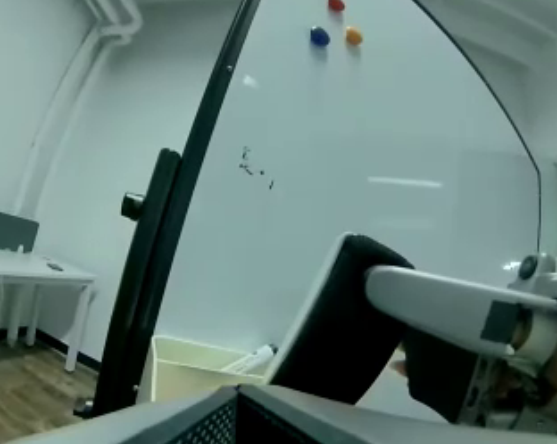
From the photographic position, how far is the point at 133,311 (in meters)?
0.202

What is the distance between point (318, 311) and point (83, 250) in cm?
215.3

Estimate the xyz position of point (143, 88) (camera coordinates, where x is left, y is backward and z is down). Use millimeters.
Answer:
(1046, -1938, -1130)

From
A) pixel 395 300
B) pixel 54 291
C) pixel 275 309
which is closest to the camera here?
pixel 395 300

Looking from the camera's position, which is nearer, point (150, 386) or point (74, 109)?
point (150, 386)

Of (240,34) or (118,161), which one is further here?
(118,161)

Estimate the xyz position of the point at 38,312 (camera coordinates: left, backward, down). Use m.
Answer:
(1.945, -1.578, 0.707)

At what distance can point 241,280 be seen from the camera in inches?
10.32

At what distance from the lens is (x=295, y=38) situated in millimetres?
323

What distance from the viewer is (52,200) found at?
1.735 meters

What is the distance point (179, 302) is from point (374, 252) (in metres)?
0.176

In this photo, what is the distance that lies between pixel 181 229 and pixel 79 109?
246.7 cm

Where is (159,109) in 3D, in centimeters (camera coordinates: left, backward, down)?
(88.3, -190.6, -89.9)

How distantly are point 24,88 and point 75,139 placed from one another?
1.964 feet

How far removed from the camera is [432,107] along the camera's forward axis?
0.463 meters

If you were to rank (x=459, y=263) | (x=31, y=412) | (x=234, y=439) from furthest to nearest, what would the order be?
(x=31, y=412) → (x=459, y=263) → (x=234, y=439)

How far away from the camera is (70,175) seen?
1.780 metres

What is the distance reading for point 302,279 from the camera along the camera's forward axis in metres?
0.294

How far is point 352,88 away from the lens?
1.181 ft

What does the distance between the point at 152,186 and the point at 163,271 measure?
0.256ft

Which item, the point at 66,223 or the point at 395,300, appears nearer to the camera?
the point at 395,300

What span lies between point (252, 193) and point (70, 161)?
2.298 m

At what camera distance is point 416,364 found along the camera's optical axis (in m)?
0.152
